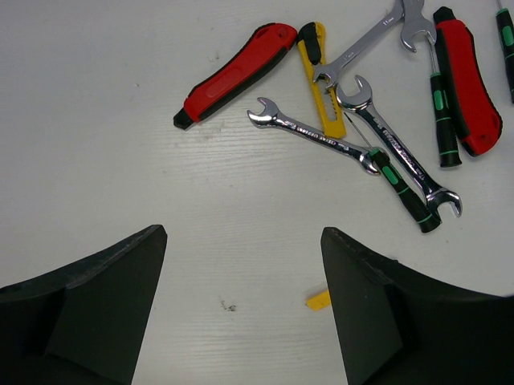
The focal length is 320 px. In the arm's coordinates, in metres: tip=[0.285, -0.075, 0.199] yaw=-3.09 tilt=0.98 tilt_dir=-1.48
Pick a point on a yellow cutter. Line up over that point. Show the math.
Yellow cutter: pixel (321, 79)
Spot straight below the gripper: (258, 229)
Error right in the picture ≈ 0.067 m
Error up in the picture ≈ 0.158 m
Picture right, in the arm's axes = (cos(yaw), sin(yaw)) = (cos(-3.09), sin(-3.09)) = (-0.999, -0.052)
Picture up, in the arm's axes = (-sin(yaw), cos(yaw)) = (0.052, -0.999)
Move = error right × picture right + error up × picture up = 0.067 × (-0.999, -0.052) + 0.158 × (0.052, -0.999) = (-0.059, -0.161) m
New position = tip + move = (0.285, -0.075) + (-0.059, -0.161) = (0.226, -0.236) m
Distance to move = √((-0.059)² + (-0.161)²) = 0.171 m
Lined up already (within 0.02 m)? 0.171 ≥ 0.02, so no
